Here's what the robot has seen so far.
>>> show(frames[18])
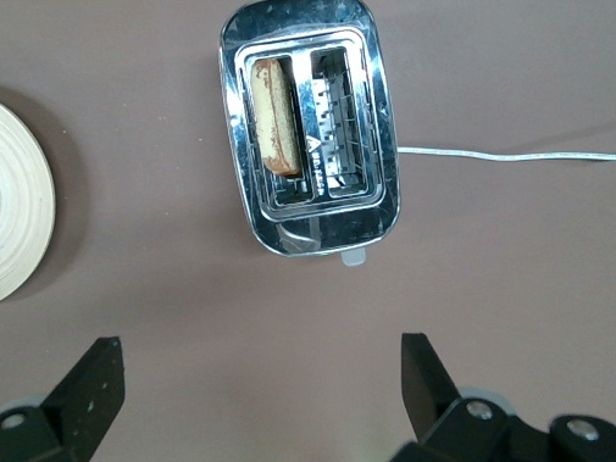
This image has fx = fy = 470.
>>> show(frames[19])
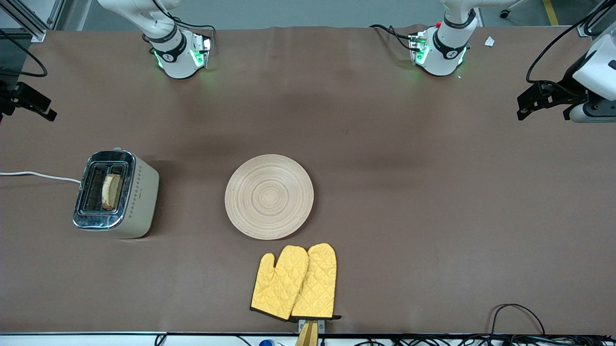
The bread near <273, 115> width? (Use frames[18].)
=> ~3.5 cm
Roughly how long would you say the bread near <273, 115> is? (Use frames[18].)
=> ~11.0 cm
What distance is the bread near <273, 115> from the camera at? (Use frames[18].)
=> ~44.4 cm
